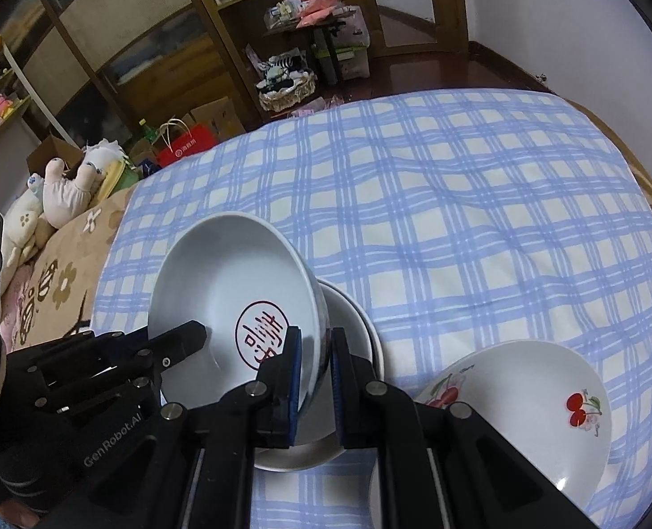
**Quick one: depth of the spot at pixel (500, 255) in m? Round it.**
It's 0.20 m away.

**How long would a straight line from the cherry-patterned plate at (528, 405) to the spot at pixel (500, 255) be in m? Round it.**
It's about 0.13 m.

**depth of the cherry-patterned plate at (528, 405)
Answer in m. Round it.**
Approximately 0.14 m.

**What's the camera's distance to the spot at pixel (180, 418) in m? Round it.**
It's 0.06 m away.

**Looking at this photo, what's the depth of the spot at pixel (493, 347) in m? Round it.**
It's roughly 0.15 m from the lens.

